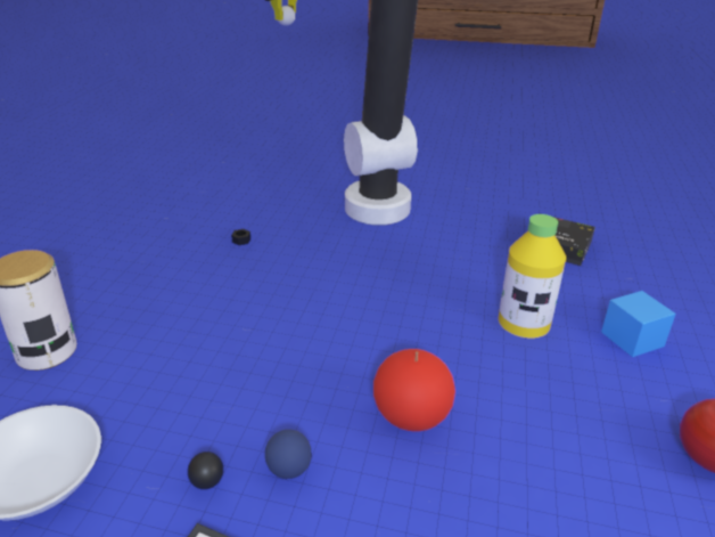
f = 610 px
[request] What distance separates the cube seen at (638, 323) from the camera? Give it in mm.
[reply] Approx. 698 mm
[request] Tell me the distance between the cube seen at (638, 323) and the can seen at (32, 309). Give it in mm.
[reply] Approx. 654 mm
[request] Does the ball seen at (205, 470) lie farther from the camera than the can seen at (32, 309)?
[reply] Nope
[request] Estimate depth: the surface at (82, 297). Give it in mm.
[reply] Approx. 792 mm
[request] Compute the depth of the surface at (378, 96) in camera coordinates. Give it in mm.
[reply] Approx. 862 mm
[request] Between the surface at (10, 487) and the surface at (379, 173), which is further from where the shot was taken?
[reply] The surface at (379, 173)
